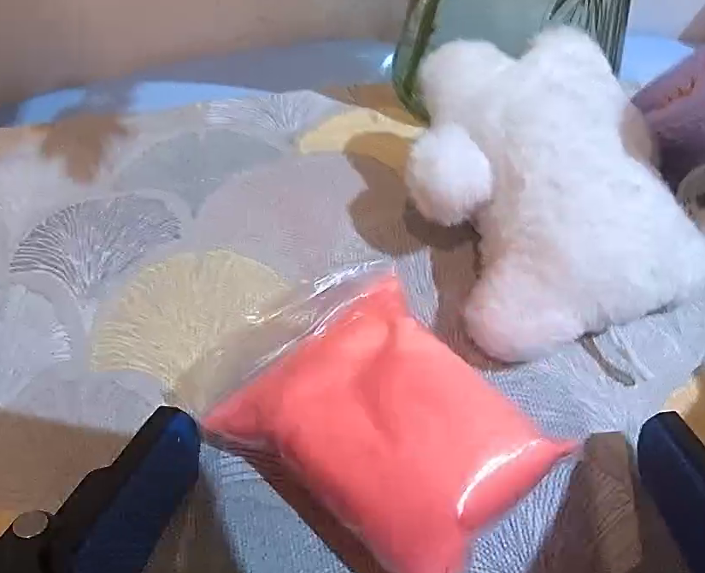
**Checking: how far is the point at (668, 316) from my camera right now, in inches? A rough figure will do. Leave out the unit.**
5

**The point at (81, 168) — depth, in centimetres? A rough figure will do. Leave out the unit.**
16

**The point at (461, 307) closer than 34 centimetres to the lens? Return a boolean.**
true

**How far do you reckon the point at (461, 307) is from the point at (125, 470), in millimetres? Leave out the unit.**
91

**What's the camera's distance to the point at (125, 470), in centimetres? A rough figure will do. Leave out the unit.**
9

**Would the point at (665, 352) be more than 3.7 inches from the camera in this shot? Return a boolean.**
true

